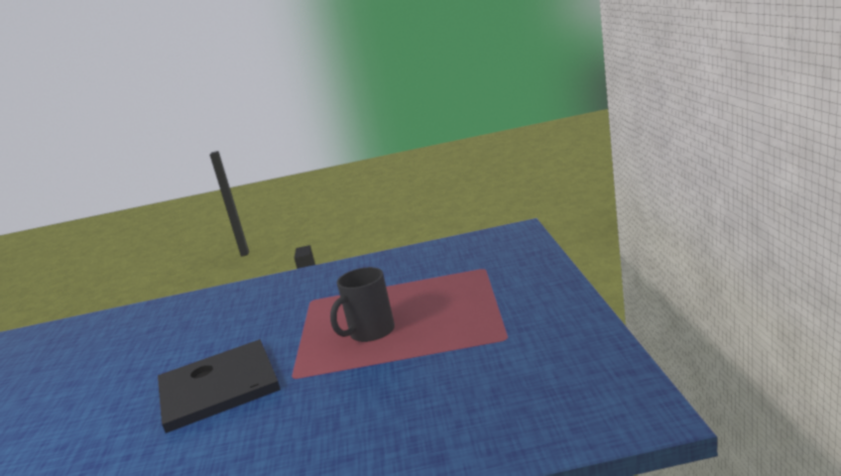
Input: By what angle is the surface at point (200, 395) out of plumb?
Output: 90°
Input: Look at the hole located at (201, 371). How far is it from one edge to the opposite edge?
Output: 0.032 m
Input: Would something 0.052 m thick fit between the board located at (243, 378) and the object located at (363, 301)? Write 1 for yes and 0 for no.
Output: 1
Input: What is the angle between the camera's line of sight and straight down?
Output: 69°
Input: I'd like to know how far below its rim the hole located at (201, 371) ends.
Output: 0.010 m
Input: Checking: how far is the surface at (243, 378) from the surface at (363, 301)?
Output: 0.194 m
